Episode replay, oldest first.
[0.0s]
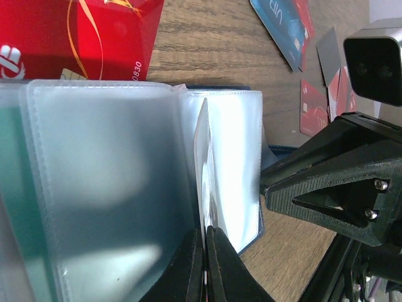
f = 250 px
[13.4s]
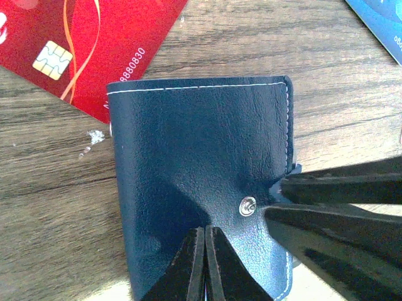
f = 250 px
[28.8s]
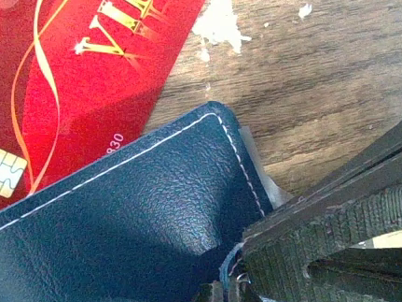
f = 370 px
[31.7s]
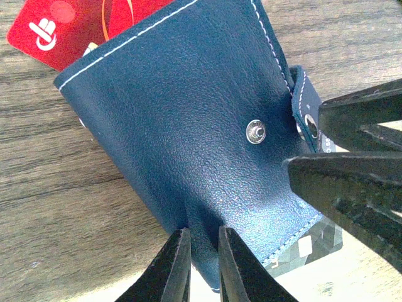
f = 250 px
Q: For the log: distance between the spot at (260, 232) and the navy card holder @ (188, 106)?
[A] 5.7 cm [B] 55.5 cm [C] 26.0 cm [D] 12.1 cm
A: [A] 5.7 cm
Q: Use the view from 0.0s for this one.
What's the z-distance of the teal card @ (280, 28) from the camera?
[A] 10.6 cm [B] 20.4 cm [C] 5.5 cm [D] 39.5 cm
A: [B] 20.4 cm
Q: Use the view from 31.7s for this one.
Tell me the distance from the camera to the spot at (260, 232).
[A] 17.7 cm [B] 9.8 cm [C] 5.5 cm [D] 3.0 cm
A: [B] 9.8 cm
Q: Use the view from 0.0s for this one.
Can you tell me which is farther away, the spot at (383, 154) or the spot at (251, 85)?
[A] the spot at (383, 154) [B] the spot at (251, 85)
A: [B] the spot at (251, 85)
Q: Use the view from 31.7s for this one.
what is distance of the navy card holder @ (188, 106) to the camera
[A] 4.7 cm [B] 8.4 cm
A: [B] 8.4 cm
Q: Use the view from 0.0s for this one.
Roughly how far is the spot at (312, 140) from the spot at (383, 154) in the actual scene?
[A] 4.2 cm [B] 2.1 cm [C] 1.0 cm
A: [A] 4.2 cm
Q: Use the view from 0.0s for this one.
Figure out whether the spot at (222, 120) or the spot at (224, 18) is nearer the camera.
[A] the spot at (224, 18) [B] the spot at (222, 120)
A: [B] the spot at (222, 120)
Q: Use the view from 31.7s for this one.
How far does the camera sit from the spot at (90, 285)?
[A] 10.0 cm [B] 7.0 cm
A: [A] 10.0 cm
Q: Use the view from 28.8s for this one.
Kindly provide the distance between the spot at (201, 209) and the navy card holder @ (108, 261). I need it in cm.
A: 2.6 cm
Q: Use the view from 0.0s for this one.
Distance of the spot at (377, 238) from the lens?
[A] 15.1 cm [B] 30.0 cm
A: [A] 15.1 cm
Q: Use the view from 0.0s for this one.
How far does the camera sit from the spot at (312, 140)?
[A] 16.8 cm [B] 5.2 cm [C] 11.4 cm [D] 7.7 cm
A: [A] 16.8 cm
